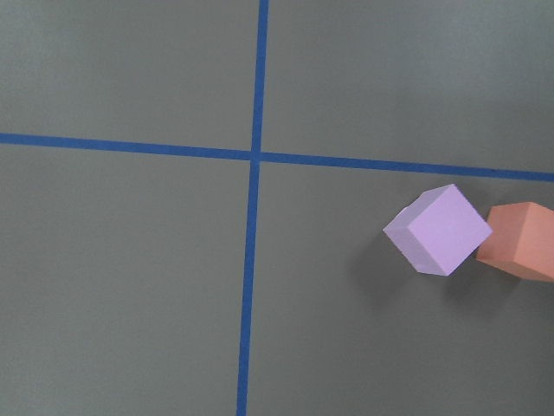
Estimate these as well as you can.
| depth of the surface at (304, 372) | 42 cm |
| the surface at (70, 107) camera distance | 41 cm |
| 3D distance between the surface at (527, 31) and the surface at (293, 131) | 32 cm |
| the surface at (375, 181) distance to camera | 45 cm |
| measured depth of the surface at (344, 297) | 43 cm |
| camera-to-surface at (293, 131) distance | 44 cm |
